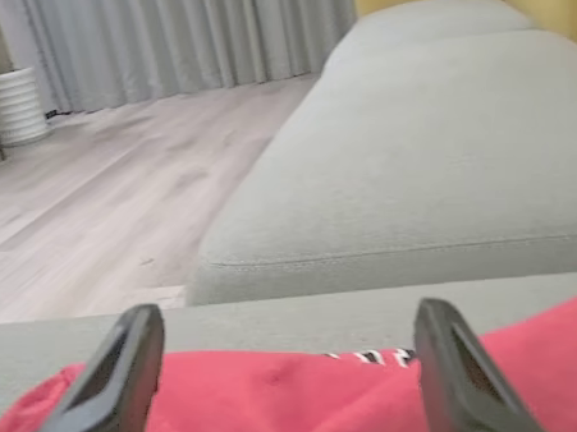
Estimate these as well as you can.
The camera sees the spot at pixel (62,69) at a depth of 3.9 metres.
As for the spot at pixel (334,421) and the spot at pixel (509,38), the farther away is the spot at pixel (509,38).
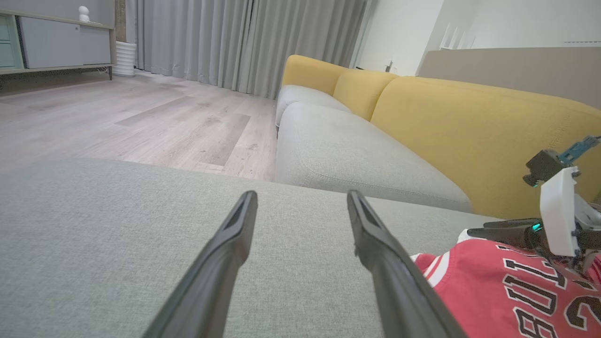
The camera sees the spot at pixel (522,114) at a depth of 0.6 metres.
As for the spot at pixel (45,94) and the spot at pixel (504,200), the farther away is the spot at pixel (45,94).
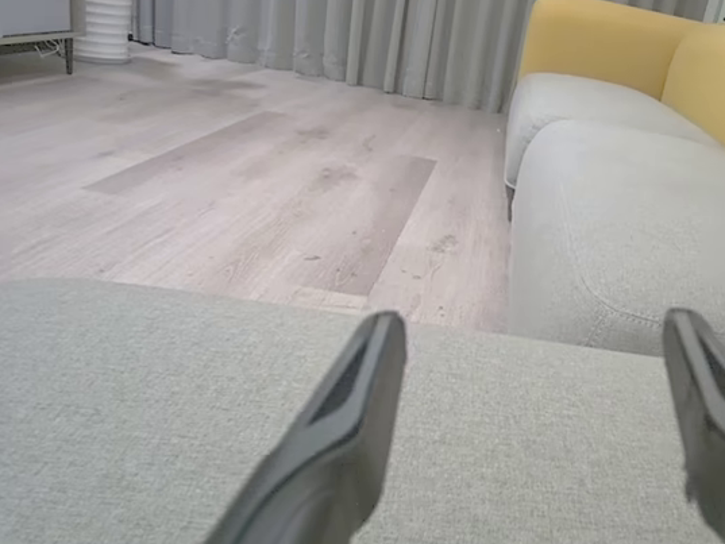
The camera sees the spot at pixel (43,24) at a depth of 2.6 metres.
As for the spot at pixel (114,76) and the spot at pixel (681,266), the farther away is the spot at pixel (114,76).
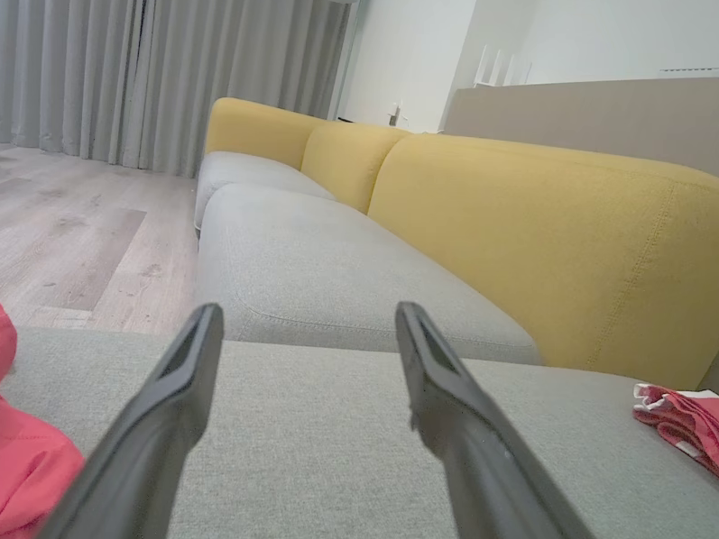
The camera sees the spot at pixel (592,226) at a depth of 0.8 metres.
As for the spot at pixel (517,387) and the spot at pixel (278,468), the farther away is the spot at pixel (517,387).
